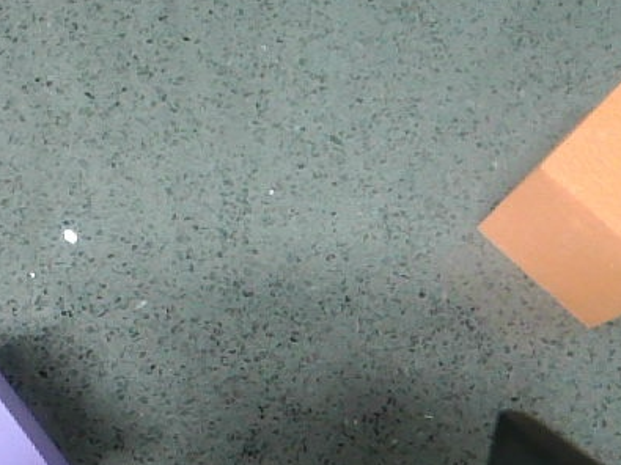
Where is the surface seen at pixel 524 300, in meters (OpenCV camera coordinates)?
(0.086, 0.028, 0.324)

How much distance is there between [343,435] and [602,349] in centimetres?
11.1

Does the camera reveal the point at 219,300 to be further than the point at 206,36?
No

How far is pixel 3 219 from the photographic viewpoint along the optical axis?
0.299 metres

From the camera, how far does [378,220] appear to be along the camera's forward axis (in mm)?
325

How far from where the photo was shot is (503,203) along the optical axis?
0.305 meters

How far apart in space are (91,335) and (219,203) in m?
0.074

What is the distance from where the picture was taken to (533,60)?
363mm

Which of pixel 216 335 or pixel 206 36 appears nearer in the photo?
pixel 216 335

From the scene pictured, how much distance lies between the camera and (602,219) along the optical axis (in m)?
0.272

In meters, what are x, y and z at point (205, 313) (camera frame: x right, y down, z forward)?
(-0.041, 0.032, 0.300)

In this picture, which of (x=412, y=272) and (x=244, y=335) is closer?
(x=244, y=335)

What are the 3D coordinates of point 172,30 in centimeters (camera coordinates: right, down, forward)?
(-6.1, -8.9, 34.0)

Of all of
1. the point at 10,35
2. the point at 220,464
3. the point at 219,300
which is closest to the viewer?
the point at 220,464

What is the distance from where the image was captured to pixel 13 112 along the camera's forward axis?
0.315 m

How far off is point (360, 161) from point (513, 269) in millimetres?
76

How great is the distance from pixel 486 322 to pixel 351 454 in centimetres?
7.7

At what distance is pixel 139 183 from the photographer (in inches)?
12.34

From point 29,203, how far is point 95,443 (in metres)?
0.099

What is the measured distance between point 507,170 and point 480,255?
4.1cm

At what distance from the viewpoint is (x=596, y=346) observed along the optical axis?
0.322m

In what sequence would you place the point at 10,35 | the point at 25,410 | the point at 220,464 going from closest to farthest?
the point at 25,410 → the point at 220,464 → the point at 10,35

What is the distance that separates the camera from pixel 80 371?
0.934 ft
